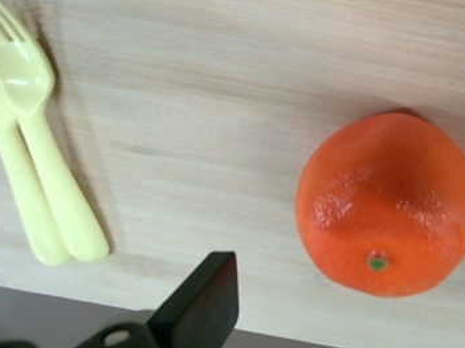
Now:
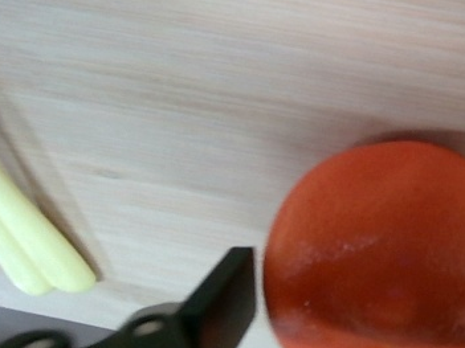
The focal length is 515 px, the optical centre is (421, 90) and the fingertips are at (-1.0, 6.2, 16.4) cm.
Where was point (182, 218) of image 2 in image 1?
[196, 189]
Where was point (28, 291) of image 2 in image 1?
[47, 262]
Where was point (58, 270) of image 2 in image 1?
[81, 240]
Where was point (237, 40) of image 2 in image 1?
[263, 43]
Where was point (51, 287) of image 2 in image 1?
[69, 257]
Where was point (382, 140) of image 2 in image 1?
[361, 117]
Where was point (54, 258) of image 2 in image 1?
[81, 228]
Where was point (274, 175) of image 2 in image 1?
[277, 148]
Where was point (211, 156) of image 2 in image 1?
[229, 133]
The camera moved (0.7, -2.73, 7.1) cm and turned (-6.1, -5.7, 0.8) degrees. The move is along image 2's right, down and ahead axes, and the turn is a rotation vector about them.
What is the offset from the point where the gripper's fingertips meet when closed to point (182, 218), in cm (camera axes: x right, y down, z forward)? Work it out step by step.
Match in image 1: (196, 189)
Lens distortion: small
Corrected for the turn = (196, 189) rotated by (6.1, 5.7, -0.8) degrees = (258, 133)
Parallax in y = 133 - 218 = -85 px
Pixels from centre = 133 - 90 = 43 px
Depth = (focal length · move down - pixels from centre · move ahead) / parallax = (515 · (-2.73) - 43 · 7.1) / (-85) = (-1405.95 - 305.3) / (-85) = -1711.25 / (-85) = 20.1 cm
Right of the camera = (x - centre x) · depth / focal length = (182 - 421) · 20.1 / 515 = -9.3 cm
Down from the camera = (y - centre y) · depth / focal length = (218 - 90) · 20.1 / 515 = 5.0 cm
Offset = (right, down, depth) - fingertips = (-9.3, 5.0, 20.1) - (-1.0, 6.2, 16.4) = (-8.3, -1.2, 3.7) cm
Between the fingers? no
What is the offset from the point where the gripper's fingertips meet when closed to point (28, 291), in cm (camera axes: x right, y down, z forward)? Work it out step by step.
Match in image 1: (47, 262)
Lens distortion: small
Corrected for the turn = (47, 262) rotated by (6.1, 5.7, -0.8) degrees = (131, 199)
Parallax in x = 131 - 28 = 103 px
Pixels from centre = 131 - 421 = -290 px
Depth = (focal length · move right - pixels from centre · move ahead) / parallax = (515 · 0.7 - (-290) · 7.1) / 103 = (360.5 - (-2059)) / 103 = 2419.5 / 103 = 23.5 cm
Right of the camera ≈ -18.1 cm
Down from the camera ≈ 9.3 cm
Offset = (right, down, depth) - fingertips = (-18.1, 9.3, 23.5) - (-1.0, 6.2, 16.4) = (-17.1, 3.1, 7.1) cm
Between the fingers? no
